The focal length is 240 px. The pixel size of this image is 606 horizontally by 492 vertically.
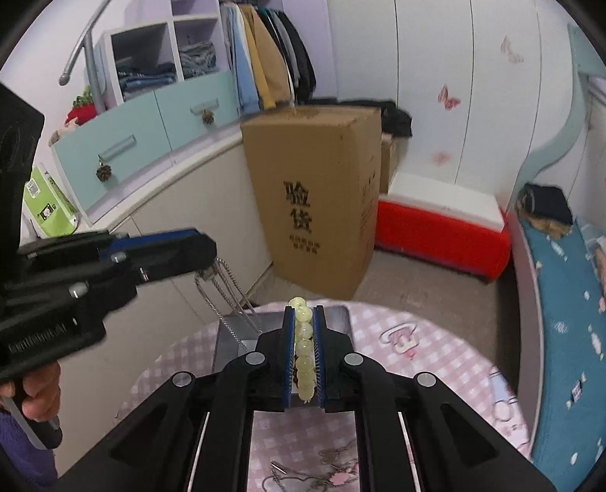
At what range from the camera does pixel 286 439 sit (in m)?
0.195

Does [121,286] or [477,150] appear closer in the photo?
[121,286]

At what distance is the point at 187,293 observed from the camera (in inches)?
31.61

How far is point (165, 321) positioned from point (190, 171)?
0.532 metres

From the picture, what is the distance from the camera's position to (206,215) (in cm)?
80.7

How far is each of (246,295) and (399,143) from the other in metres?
1.188

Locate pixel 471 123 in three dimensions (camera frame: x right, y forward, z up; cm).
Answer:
(87.6, 88.2, 65.3)

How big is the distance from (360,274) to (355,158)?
65.7cm

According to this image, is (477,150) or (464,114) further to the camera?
(477,150)

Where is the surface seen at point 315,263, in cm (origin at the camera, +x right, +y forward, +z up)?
(5.6, 107.3, -7.9)

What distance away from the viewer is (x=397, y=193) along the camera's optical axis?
3.622 feet

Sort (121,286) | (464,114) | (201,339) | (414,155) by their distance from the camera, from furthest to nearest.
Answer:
(414,155) → (464,114) → (201,339) → (121,286)

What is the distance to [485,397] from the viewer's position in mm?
180

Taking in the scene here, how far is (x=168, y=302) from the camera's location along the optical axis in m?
0.726

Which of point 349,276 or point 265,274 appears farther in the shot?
point 265,274

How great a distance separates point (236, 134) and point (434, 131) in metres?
1.011

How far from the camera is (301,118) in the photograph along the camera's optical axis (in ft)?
2.288

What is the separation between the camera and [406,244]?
3.901 ft

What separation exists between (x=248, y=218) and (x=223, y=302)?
39.1cm

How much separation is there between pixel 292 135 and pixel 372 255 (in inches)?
33.12

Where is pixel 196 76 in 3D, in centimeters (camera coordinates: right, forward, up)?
(-40.4, 66.4, 65.0)

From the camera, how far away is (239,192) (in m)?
0.919

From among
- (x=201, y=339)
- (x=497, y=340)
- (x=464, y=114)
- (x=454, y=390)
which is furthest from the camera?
(x=464, y=114)
